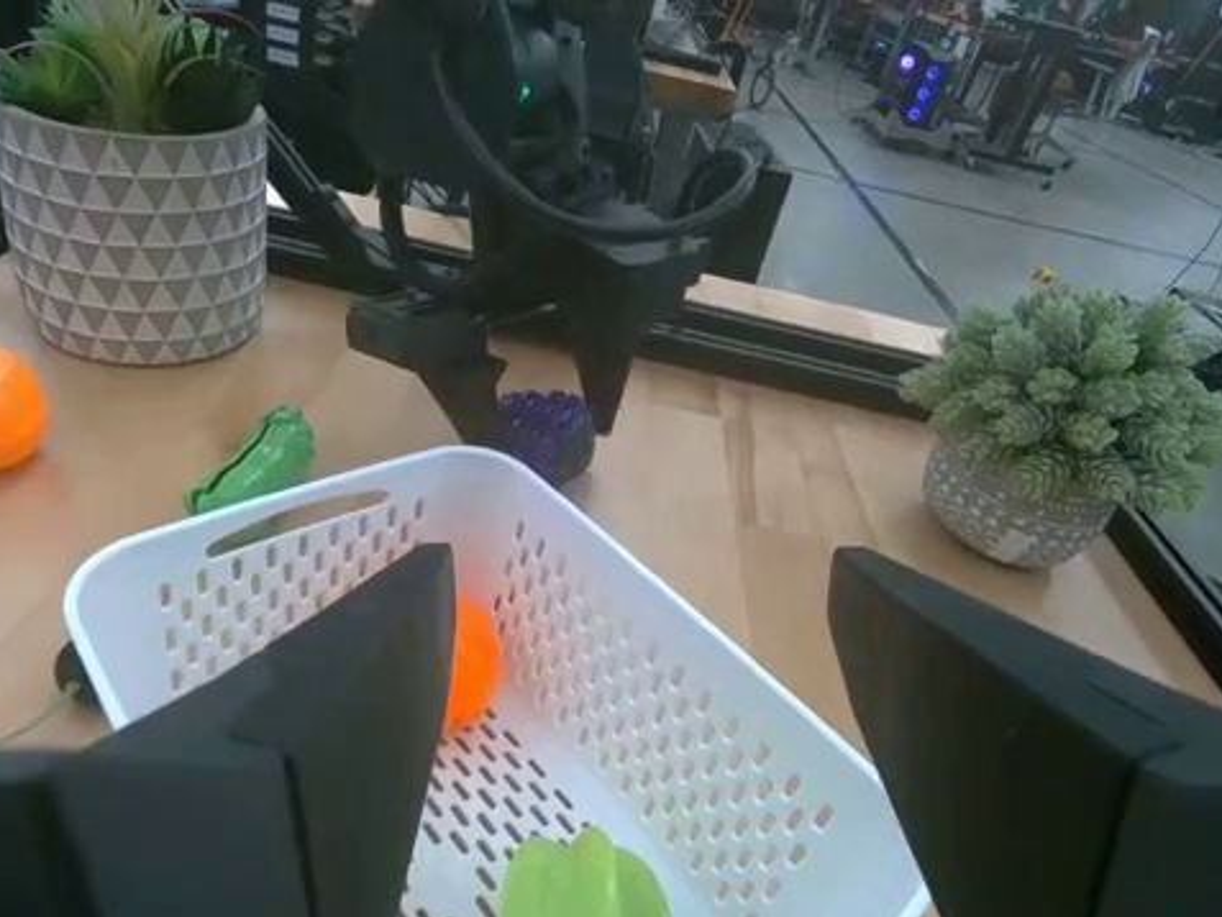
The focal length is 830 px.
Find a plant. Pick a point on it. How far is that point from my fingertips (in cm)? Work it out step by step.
Where the fingertips would meet: at (628, 596), depth: about 10.9 cm
Plant: at (1072, 405), depth: about 39.6 cm
Ahead = object depth - fingertip depth = 39.6 - 10.9 = 28.7 cm
Right of the fingertips: about 24.2 cm
Down from the fingertips: about -4.2 cm
Total distance = sqrt(ahead^2 + right^2 + down^2) = sqrt(28.7^2 + 24.2^2 + (-4.2)^2) = 37.8 cm
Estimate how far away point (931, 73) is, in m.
4.630
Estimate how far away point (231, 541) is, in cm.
27.0
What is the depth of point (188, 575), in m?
0.245
